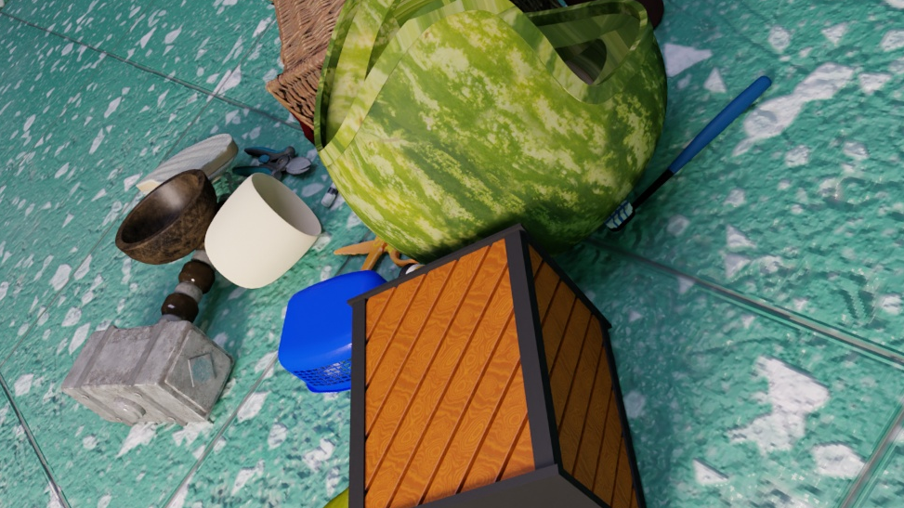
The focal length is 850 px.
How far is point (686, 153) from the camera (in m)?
0.659
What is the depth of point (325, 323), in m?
0.734
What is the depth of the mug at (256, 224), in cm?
90.2
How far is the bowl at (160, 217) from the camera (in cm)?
92.7
